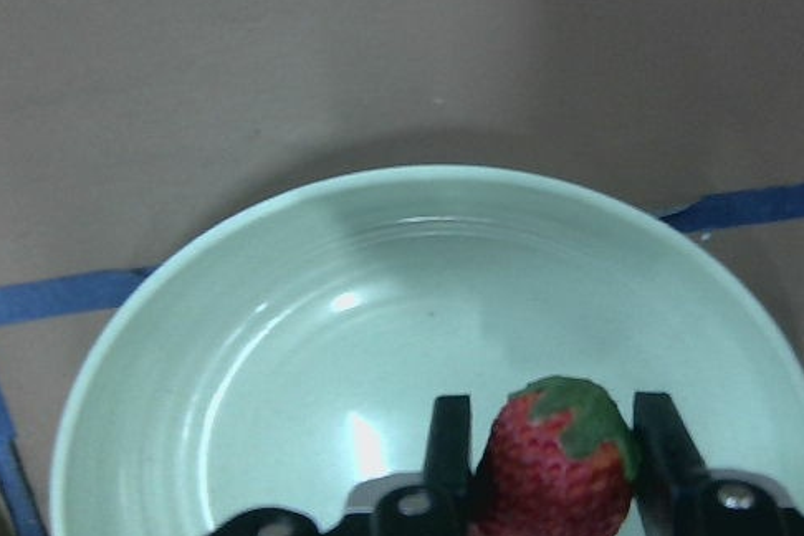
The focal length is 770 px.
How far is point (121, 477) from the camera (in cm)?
19.7
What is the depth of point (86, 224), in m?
0.192
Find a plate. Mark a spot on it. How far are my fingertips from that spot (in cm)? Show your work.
Where the fingertips would meet: at (555, 439), depth ≈ 15.9 cm
Plate: at (272, 371), depth ≈ 20.1 cm
Forward = object depth - fingertip depth = 20.1 - 15.9 = 4.2 cm
Right of the fingertips ≈ -7.1 cm
Down from the fingertips ≈ -0.8 cm
Total distance = sqrt(forward^2 + right^2 + down^2) = sqrt(4.2^2 + (-7.1)^2 + (-0.8)^2) = 8.3 cm
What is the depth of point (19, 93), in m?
0.182
